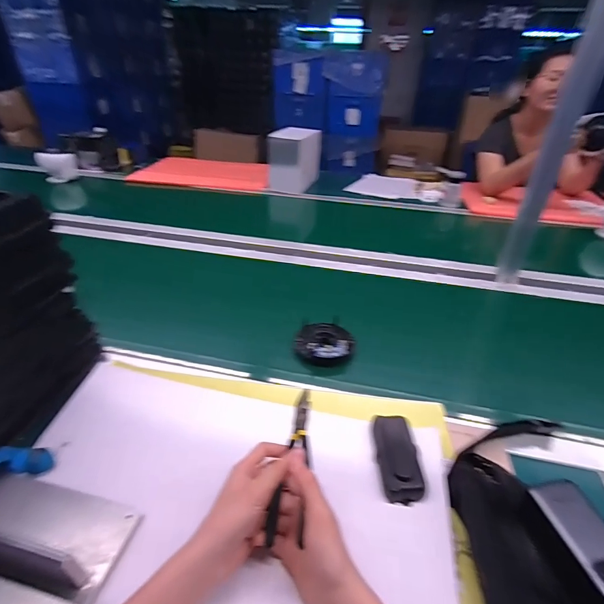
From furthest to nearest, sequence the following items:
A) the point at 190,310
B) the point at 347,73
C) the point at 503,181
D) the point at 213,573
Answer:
1. the point at 347,73
2. the point at 503,181
3. the point at 190,310
4. the point at 213,573

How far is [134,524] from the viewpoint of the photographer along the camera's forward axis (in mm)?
383

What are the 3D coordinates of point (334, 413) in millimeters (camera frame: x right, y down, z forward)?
(45, 153, 499)

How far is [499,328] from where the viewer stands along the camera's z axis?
854 mm

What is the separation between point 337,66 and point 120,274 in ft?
7.812

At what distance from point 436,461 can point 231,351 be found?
2.100 feet

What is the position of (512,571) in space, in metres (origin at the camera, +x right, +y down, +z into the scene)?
(0.194, 0.249, 0.335)

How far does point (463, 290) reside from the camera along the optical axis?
2.878ft

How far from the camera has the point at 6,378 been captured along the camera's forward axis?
17.44 inches

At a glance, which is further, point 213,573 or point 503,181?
point 503,181

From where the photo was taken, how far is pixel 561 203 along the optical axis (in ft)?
4.219

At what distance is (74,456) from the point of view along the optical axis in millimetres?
452

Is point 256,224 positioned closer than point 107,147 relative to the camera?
Yes

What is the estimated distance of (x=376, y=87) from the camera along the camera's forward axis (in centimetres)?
248.2

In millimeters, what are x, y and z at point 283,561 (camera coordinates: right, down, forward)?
(-18, 254, 356)

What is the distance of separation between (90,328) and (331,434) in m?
0.401

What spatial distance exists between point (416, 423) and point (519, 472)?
6.66 inches

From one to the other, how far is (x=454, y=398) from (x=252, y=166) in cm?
121.7

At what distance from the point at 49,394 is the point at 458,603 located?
21.61 inches

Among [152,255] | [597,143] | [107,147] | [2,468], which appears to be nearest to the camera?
[2,468]

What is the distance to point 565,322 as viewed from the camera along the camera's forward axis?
2.566ft

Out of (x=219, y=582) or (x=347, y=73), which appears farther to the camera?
(x=347, y=73)

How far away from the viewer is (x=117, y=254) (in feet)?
2.487
